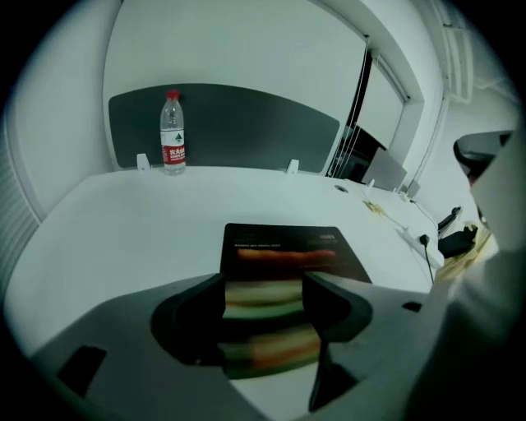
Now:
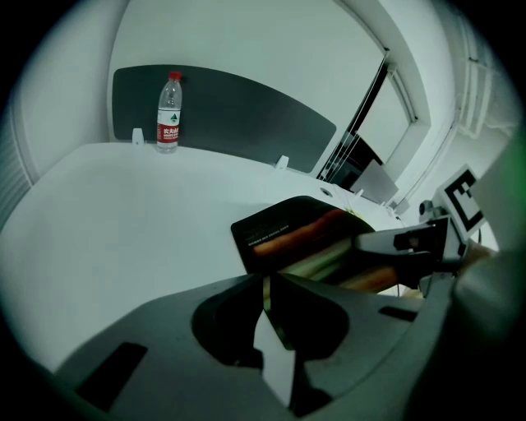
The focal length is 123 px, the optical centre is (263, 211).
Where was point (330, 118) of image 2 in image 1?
[332, 114]
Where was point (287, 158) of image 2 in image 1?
[297, 161]
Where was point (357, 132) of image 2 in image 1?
[357, 123]
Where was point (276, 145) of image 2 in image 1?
[283, 150]
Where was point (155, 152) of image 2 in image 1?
[163, 175]
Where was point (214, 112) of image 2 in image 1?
[217, 126]
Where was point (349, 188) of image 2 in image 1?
[361, 181]
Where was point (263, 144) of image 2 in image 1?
[270, 151]
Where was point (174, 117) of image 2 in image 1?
[179, 136]
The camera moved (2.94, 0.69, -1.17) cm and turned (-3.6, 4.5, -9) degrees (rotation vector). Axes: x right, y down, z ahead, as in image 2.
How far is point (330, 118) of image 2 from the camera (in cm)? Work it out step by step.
In image 1: (332, 114)
Lens distortion: too large to triangulate
Depth: about 52.9 cm
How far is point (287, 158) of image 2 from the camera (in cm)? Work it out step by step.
In image 1: (297, 161)
Lens distortion: small
With the camera's turn undone = (297, 161) rotated by (3.6, -4.5, 9) degrees = (296, 158)
Shift in x = 296 - 287 = 9 px, too small to triangulate
Depth: about 45.7 cm
